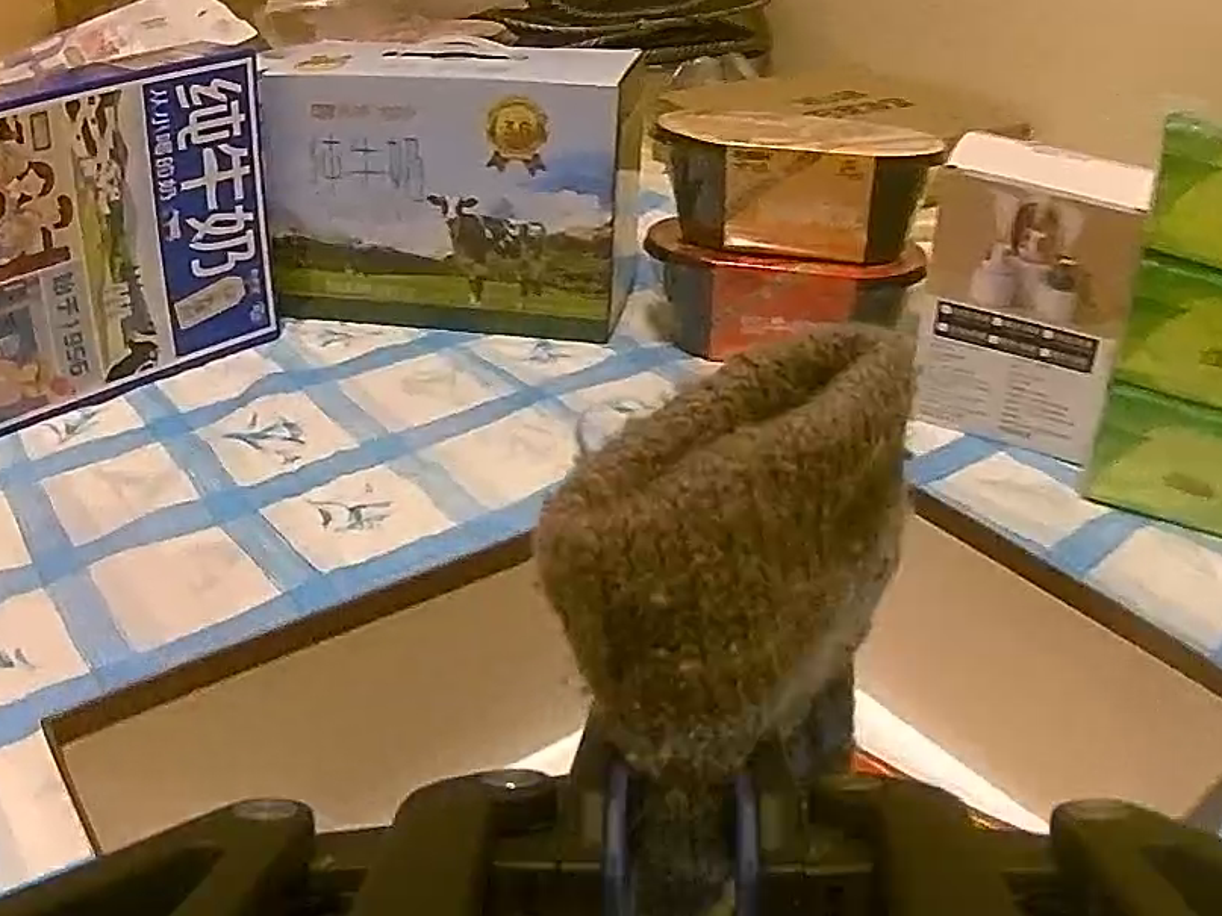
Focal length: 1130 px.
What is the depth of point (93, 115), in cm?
65.2
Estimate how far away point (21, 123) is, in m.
0.62
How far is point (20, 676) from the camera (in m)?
0.48
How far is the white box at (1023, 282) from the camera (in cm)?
76.0
